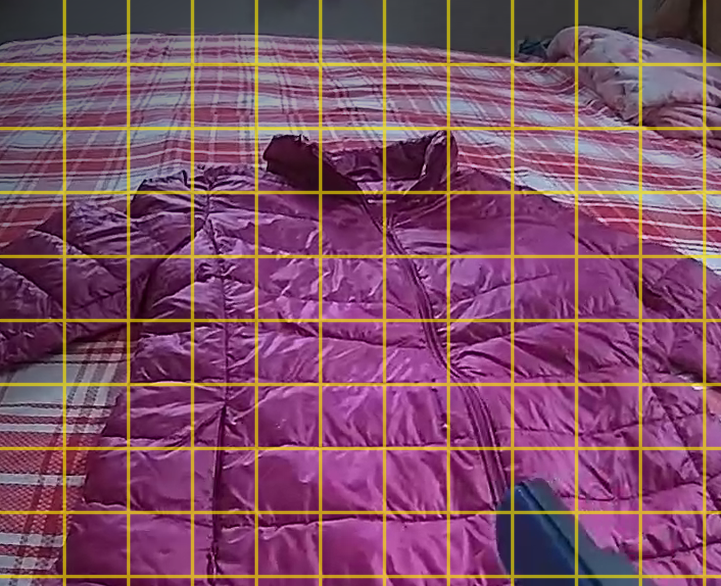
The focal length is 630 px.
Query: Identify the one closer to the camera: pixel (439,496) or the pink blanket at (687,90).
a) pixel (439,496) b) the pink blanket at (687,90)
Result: a
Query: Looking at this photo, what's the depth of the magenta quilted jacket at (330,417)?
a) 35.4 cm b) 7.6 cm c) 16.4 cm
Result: a
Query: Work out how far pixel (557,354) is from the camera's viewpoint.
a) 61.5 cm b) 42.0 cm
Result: b
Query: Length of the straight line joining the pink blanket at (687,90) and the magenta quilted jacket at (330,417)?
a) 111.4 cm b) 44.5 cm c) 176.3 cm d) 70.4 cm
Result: a
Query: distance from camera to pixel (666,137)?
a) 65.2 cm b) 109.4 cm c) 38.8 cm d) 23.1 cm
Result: b
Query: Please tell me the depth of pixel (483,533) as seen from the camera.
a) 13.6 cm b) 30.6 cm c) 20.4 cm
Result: b
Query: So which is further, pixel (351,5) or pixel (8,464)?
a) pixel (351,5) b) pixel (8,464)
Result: a
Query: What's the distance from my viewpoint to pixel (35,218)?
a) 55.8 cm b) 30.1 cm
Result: a
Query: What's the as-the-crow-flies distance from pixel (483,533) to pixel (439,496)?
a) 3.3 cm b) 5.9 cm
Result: a
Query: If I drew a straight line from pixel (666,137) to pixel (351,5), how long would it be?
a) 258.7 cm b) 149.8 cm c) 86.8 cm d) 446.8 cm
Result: b
